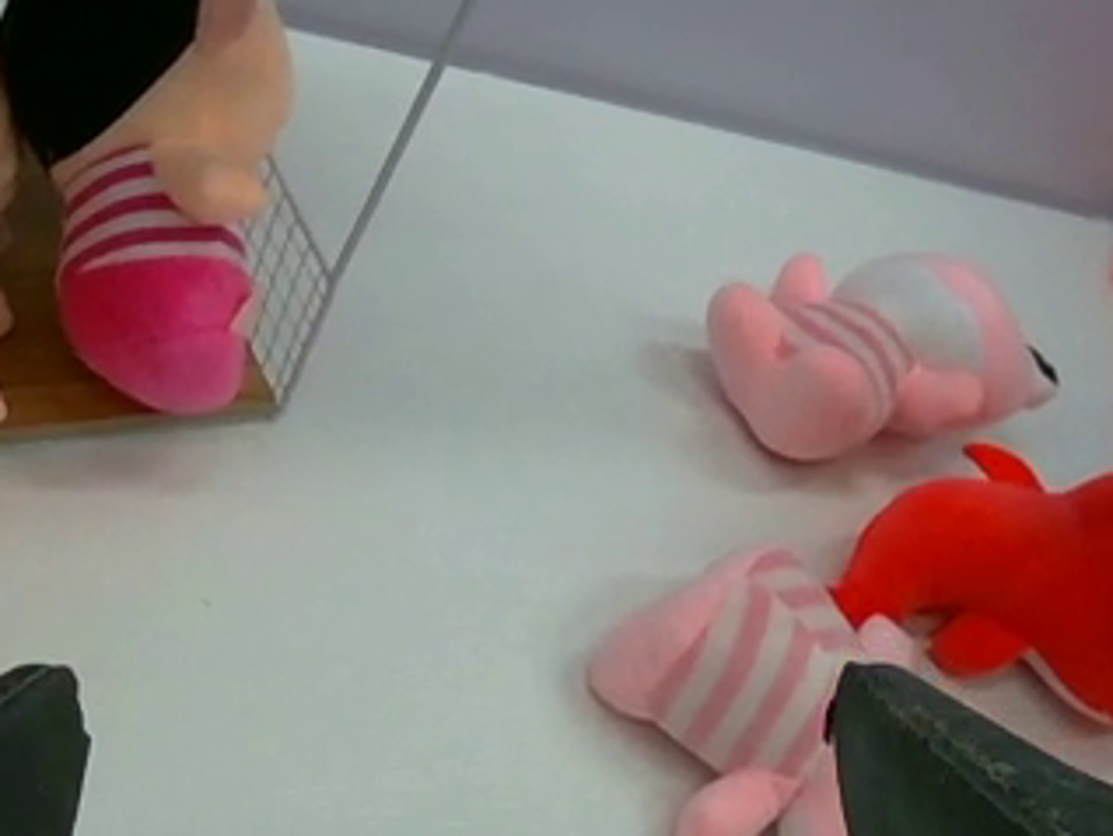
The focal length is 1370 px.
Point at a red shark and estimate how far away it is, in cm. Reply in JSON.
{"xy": [1034, 575], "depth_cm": 61.2}
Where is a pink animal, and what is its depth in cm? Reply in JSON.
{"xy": [908, 348], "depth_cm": 66.3}
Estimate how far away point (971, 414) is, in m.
0.656
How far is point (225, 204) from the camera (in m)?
0.440
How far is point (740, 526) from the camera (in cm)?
63.4
